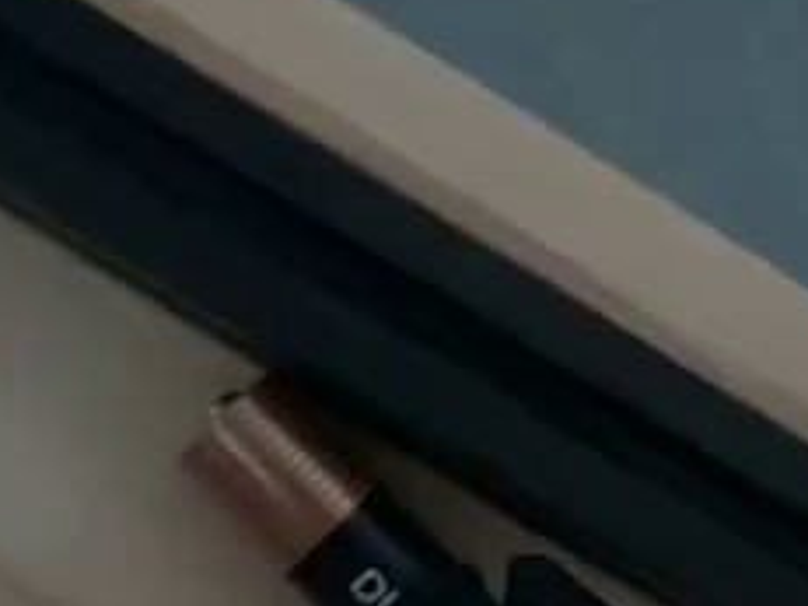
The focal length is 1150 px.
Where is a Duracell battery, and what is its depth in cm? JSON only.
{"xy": [355, 548], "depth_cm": 11.7}
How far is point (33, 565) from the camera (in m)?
0.123
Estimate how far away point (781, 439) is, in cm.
11.5
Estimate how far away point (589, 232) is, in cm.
12.5
